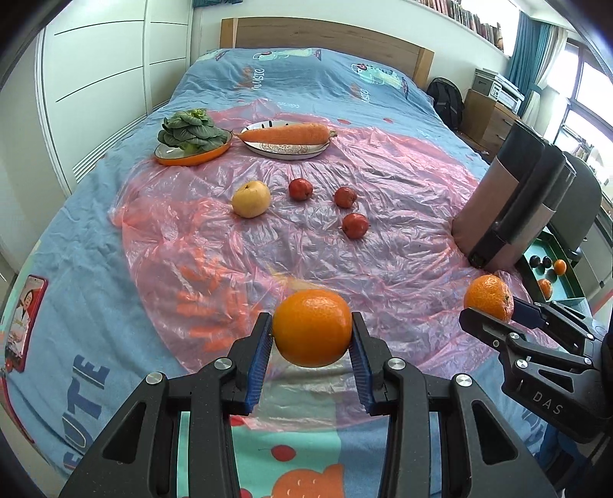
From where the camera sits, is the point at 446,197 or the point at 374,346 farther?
the point at 446,197

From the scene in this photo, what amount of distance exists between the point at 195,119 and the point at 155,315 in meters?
0.36

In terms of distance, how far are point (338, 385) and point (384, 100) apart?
1.29 metres

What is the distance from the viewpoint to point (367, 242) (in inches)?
11.75

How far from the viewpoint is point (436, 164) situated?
0.51 meters

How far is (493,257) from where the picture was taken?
0.928 ft

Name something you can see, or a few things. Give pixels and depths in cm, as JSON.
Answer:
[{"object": "yellow pear", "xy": [251, 198], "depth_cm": 28.4}, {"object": "pink plastic sheet", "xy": [383, 245], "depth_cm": 29.7}, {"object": "carrot", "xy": [287, 134], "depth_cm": 41.9}, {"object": "tangerine", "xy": [490, 297], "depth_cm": 12.7}]

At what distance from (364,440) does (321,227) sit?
0.809ft

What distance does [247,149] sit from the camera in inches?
16.75

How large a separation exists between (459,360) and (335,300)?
0.21 metres

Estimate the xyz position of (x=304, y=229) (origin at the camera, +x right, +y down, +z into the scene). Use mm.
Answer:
(-4, -37, 296)

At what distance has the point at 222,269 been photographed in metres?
0.24

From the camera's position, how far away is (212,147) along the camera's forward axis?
0.40m

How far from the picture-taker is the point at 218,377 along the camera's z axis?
0.07 m

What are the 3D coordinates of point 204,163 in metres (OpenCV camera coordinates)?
(-0.191, -0.175, 0.380)

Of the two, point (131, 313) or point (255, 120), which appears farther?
point (255, 120)

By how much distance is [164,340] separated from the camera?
18.2cm

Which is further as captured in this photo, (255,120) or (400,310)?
(255,120)
